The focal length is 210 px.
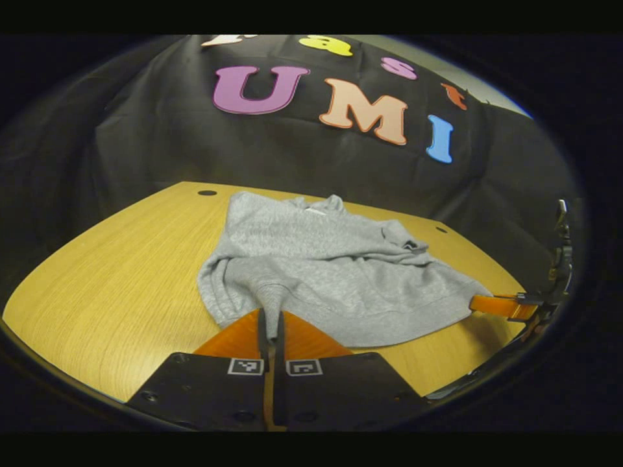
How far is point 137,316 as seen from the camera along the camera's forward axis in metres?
0.140

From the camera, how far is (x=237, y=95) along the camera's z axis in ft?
1.695

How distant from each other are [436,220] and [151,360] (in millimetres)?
1061

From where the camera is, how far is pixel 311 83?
1.791 feet

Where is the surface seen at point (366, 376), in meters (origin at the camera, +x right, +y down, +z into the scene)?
(0.027, 0.067, 0.065)

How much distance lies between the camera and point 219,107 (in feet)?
1.760

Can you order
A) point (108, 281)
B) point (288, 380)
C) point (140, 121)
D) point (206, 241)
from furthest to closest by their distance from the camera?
point (140, 121), point (206, 241), point (108, 281), point (288, 380)

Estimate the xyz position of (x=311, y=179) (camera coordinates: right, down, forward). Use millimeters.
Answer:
(4, -224, 735)

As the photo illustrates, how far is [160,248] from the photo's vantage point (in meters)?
0.261

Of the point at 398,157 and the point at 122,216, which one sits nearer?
the point at 122,216

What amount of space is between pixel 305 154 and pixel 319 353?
0.715 m

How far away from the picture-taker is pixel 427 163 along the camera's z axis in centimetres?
72.1

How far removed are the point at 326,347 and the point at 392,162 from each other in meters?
0.786

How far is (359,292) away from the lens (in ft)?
0.862

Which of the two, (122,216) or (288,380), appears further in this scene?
(122,216)

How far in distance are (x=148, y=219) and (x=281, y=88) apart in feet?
2.045

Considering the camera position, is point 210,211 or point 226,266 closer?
point 226,266

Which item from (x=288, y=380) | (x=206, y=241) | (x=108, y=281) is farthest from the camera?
(x=206, y=241)

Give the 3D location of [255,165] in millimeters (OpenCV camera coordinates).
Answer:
(-194, -284, 693)

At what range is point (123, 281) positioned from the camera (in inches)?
6.80

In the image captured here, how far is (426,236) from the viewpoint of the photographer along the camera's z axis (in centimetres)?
60.8

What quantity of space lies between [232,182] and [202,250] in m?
0.507

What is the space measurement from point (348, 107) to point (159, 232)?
724 millimetres
